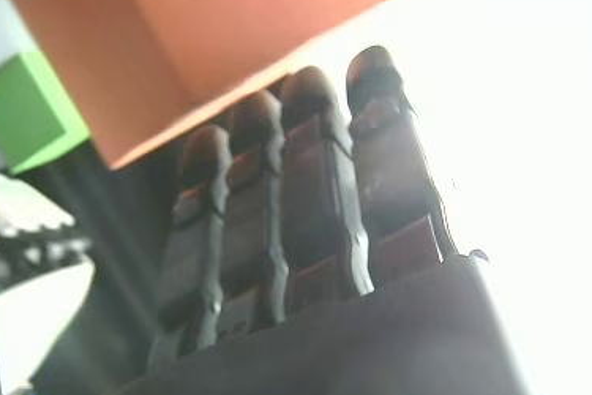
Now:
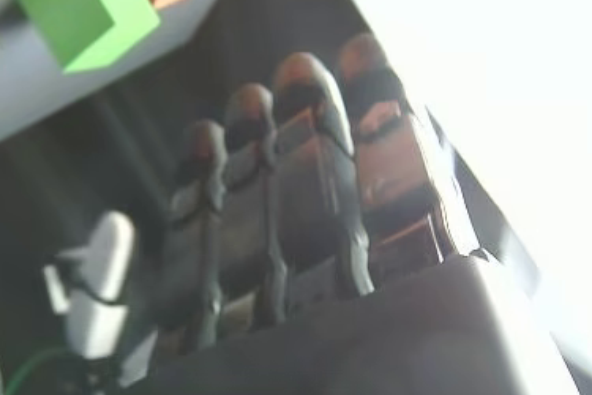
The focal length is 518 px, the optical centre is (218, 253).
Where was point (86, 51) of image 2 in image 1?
[36, 153]
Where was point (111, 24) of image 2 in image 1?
[62, 132]
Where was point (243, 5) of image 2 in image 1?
hidden
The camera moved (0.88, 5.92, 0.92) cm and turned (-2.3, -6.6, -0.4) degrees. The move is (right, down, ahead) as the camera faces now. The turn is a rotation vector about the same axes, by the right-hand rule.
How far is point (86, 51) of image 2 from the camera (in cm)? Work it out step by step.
In image 1: (36, 153)
Lens distortion: small
Without the rotation = (36, 153) rotated by (2.3, 6.6, 0.4) degrees = (100, 134)
Disparity in y = 134 - 51 = 83 px
Pixels from centre = 134 - 253 = -119 px
Depth = (focal length × move down - pixels from centre × move ahead) / disparity = (518 × 5.92 - (-119) × 0.92) / 83 = (3066.56 - (-109.48)) / 83 = 3176.04 / 83 = 38.3 cm
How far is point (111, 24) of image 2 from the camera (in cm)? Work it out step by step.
In image 1: (62, 132)
Lens distortion: small
Without the rotation = (62, 132) rotated by (2.3, 6.6, 0.4) degrees = (125, 113)
Disparity in y = 113 - 24 = 89 px
Pixels from centre = 113 - 253 = -140 px
Depth = (focal length × move down - pixels from centre × move ahead) / disparity = (518 × 5.92 - (-140) × 0.92) / 89 = (3066.56 - (-128.8)) / 89 = 3195.36 / 89 = 35.9 cm
